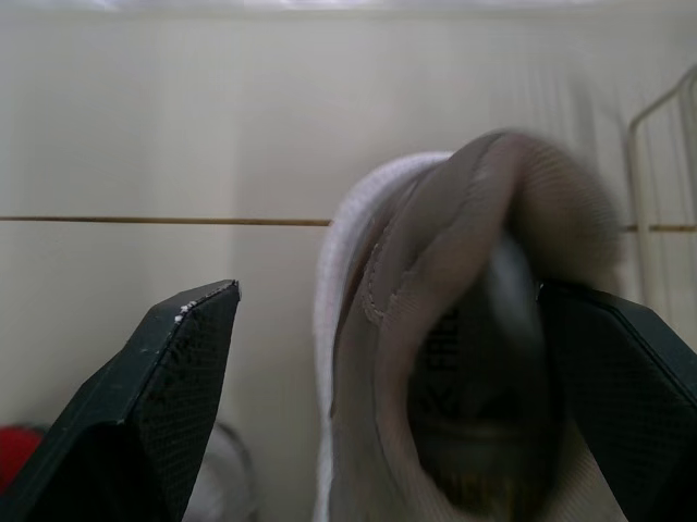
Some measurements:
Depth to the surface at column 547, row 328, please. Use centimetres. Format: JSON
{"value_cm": 9.7}

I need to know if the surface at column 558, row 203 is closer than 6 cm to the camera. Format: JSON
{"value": false}

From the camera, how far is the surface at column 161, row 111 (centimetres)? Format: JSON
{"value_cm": 21.5}

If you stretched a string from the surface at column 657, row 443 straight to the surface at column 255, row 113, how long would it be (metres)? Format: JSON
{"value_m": 0.204}

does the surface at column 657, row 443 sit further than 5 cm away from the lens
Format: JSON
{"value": true}

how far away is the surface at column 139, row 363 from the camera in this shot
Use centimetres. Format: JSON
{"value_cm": 6.3}

